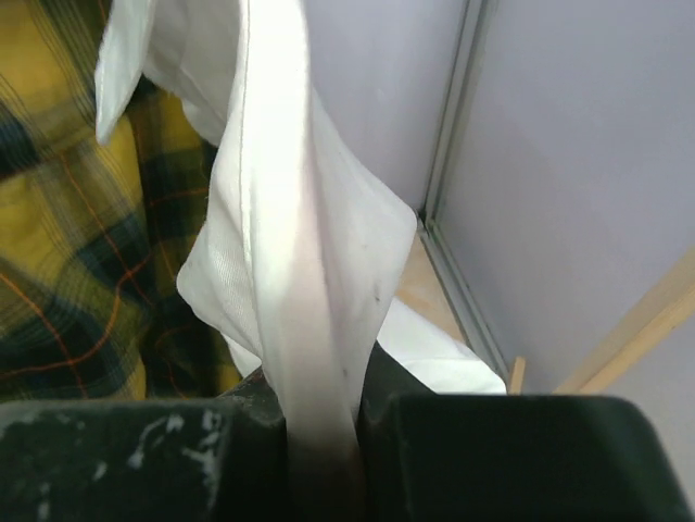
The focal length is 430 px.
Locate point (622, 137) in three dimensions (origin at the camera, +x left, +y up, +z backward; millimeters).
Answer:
(-229, 106, -350)

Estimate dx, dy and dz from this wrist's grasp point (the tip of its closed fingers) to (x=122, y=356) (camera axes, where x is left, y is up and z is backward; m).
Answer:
(0.137, -0.037, -0.115)

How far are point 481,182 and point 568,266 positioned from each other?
0.643ft

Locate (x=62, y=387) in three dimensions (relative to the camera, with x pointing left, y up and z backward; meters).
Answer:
(0.162, -0.070, -0.239)

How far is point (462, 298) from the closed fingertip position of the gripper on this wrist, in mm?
528

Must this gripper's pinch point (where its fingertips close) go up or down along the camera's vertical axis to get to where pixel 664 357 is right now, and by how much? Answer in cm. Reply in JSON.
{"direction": "down", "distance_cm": 5.5}

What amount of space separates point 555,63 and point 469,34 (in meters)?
0.158

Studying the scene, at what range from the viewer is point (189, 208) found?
372mm

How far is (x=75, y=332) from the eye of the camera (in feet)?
0.745

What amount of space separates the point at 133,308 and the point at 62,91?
0.459 feet

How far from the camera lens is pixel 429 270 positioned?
66.8 cm

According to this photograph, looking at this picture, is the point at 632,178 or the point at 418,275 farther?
the point at 418,275

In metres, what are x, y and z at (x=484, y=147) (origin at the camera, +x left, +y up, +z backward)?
(-0.184, 0.157, -0.568)

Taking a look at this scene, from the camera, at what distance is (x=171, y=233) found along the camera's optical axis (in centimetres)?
37.5

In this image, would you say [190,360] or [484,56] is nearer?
[190,360]

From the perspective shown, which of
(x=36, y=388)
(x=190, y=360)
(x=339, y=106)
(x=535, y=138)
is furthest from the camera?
(x=339, y=106)

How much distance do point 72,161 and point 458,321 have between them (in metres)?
0.508

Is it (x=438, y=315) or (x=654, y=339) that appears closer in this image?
(x=654, y=339)

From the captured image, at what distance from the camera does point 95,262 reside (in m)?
0.275

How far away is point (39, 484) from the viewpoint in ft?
0.098

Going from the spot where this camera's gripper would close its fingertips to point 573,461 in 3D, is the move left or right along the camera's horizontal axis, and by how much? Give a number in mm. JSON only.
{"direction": "right", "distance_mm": 21}

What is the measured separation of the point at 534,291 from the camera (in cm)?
50.2

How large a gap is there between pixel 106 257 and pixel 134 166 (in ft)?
0.224

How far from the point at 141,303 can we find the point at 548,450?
0.320 metres

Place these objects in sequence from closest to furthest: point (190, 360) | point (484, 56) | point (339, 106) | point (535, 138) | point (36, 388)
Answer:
point (36, 388), point (190, 360), point (535, 138), point (484, 56), point (339, 106)

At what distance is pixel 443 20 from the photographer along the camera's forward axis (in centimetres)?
53.2

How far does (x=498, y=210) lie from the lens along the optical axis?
556 mm
